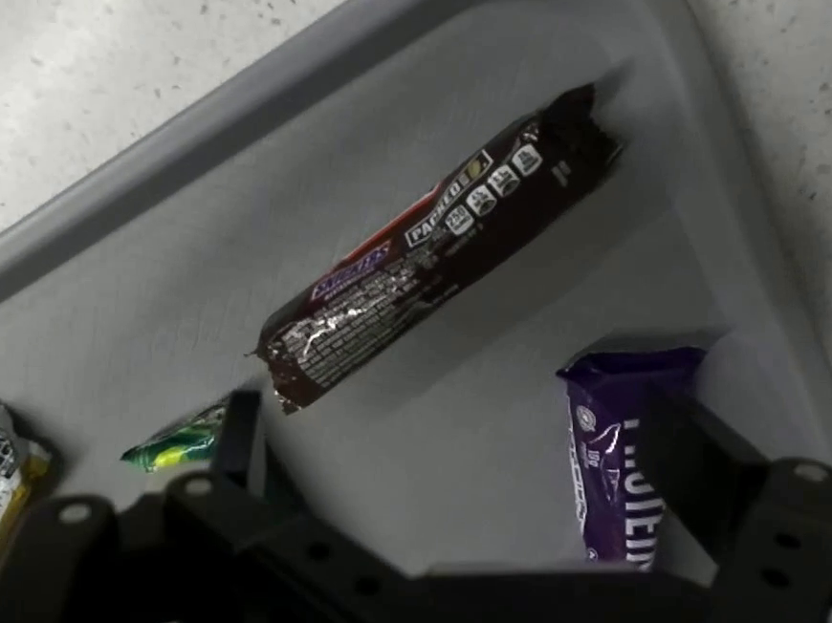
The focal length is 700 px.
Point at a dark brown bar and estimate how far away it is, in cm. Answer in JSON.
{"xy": [427, 248], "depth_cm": 21.4}
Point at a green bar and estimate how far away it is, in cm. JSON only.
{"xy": [180, 440], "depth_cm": 26.6}
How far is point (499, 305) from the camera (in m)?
0.251
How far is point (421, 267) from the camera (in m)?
0.214
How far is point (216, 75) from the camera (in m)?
0.232
